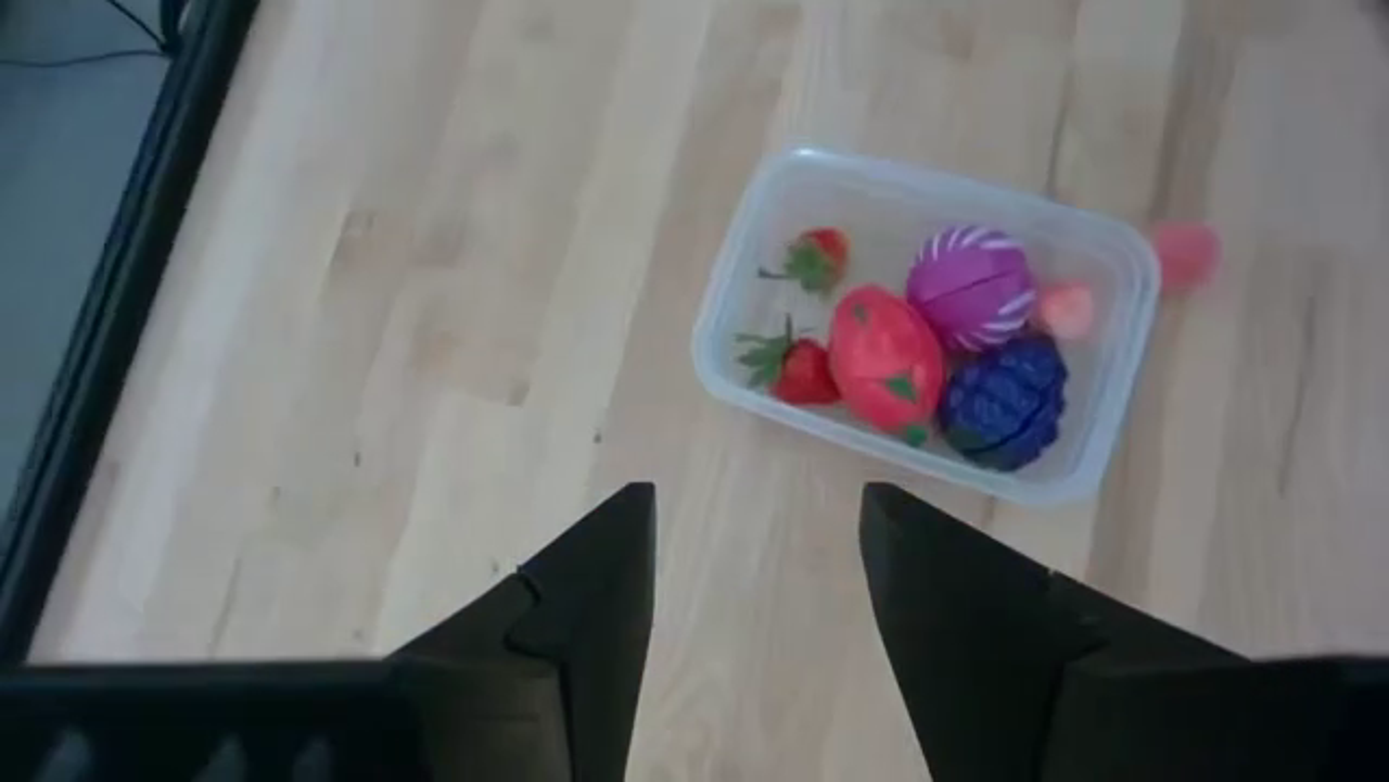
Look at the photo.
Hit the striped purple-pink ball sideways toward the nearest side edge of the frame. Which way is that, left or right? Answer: right
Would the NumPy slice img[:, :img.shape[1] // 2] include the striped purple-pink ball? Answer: no
